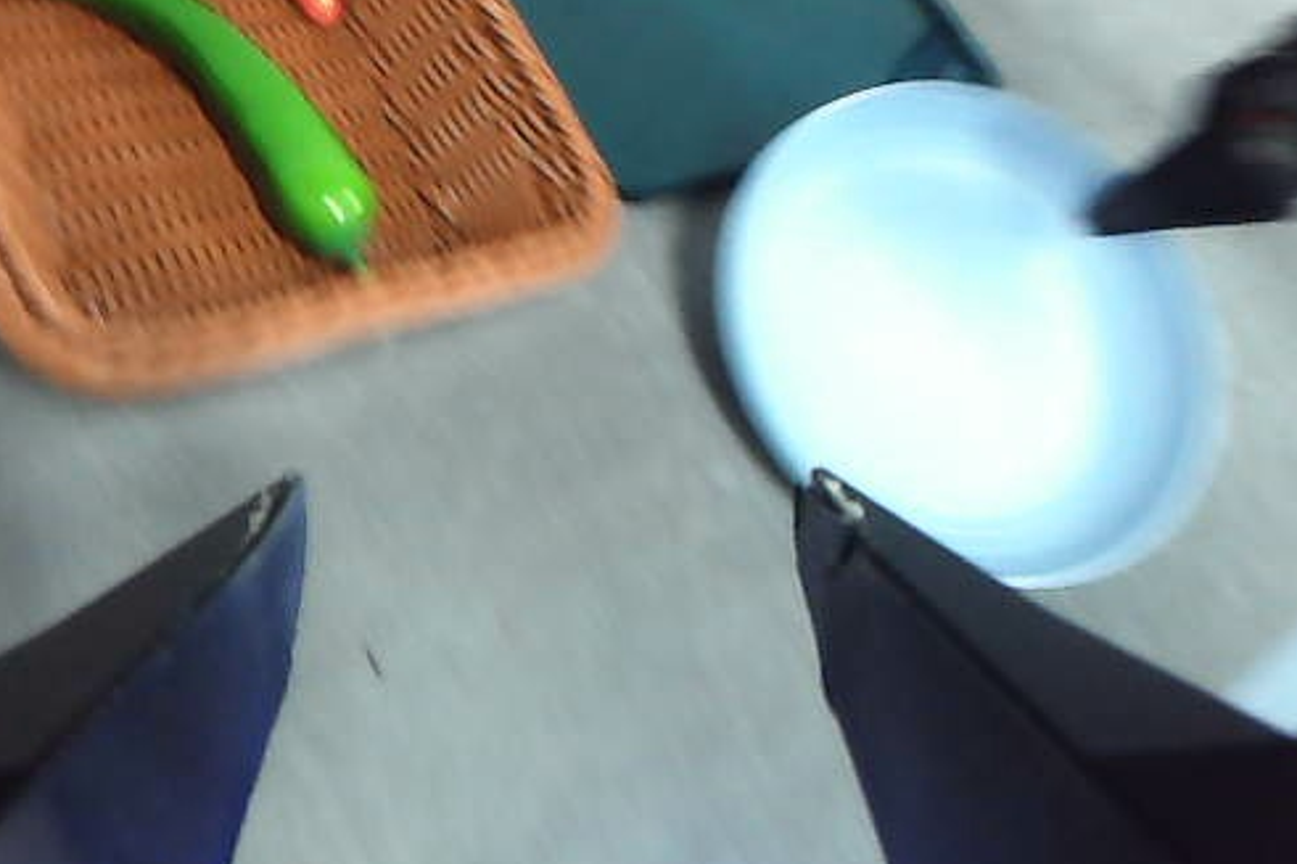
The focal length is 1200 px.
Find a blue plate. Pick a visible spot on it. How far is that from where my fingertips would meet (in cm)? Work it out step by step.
Where the fingertips would meet: at (555, 513), depth ≈ 13.3 cm
Blue plate: at (1007, 373), depth ≈ 51.5 cm
Ahead = object depth - fingertip depth = 51.5 - 13.3 = 38.2 cm
Right of the fingertips ≈ 19.4 cm
Down from the fingertips ≈ 1.7 cm
Total distance = sqrt(ahead^2 + right^2 + down^2) = sqrt(38.2^2 + 19.4^2 + 1.7^2) = 42.9 cm
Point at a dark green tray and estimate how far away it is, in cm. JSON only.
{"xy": [698, 17], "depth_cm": 56.0}
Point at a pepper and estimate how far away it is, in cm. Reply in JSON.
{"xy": [320, 191], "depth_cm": 37.9}
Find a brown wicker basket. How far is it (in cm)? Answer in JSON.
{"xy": [128, 262], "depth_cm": 37.2}
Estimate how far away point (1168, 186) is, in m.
0.478
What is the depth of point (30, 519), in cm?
33.1
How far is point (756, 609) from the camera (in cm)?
40.6
